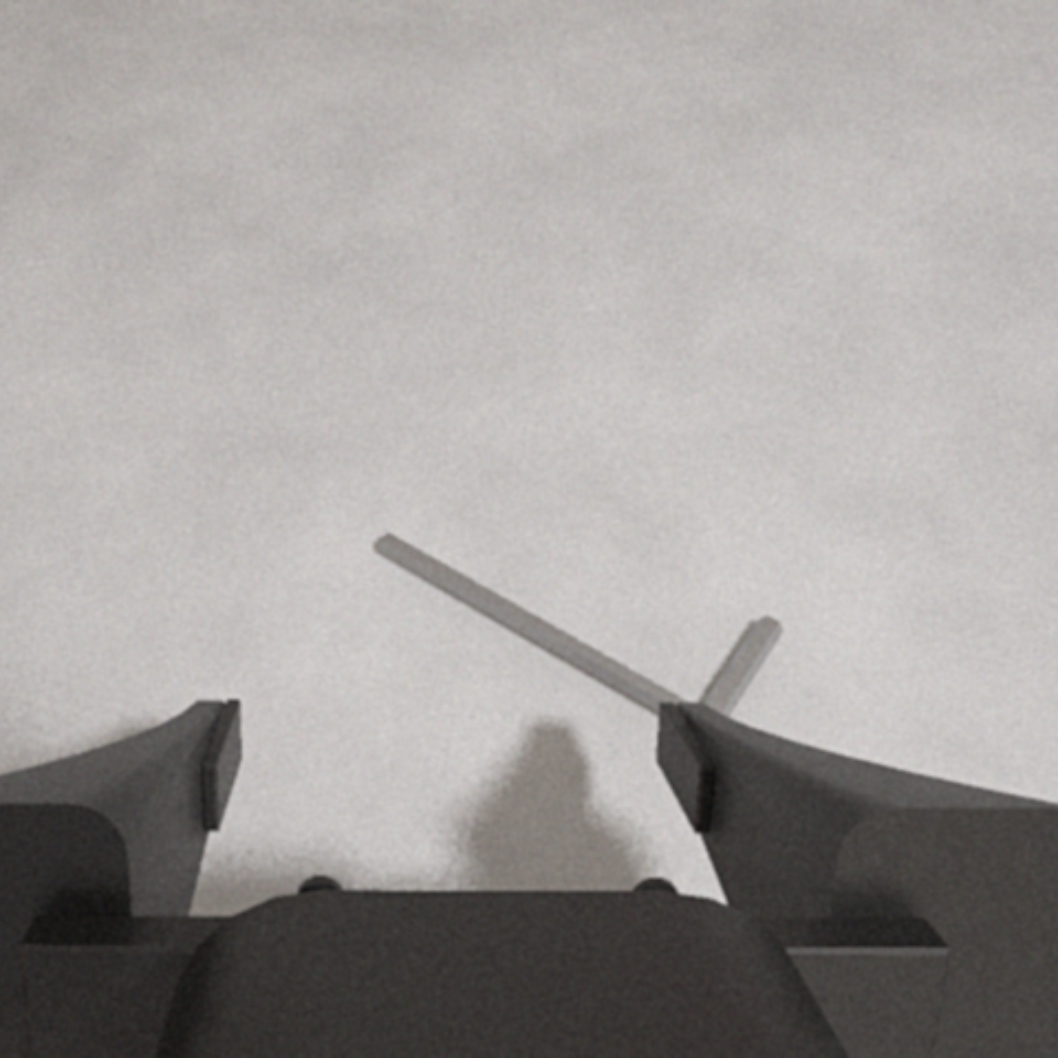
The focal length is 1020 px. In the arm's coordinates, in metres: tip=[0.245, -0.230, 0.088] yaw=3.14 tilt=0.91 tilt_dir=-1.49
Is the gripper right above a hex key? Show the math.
Hex key: pixel (585, 653)
Where the gripper would land if it went straight down: (460, 820)
Error right in the image ≈ 0.029 m
Error up in the image ≈ 0.034 m
Image right, in the arm's axes = (cos(yaw), sin(yaw)) = (cos(3.14), sin(3.14)) = (-1.000, 0.002)
Image up, in the arm's axes = (-sin(yaw), cos(yaw)) = (-0.002, -1.000)
Move = error right * image right + error up * image up = 0.029 * (-1.000, 0.002) + 0.034 * (-0.002, -1.000) = (-0.029, -0.034) m
New position = tip + move = (0.245, -0.230) + (-0.029, -0.034) = (0.216, -0.264) m
Distance to move = sqrt((-0.029)^2 + (-0.034)^2) = 0.045 m
Lined up (within 0.02 m)? 0.045 >= 0.02, so no
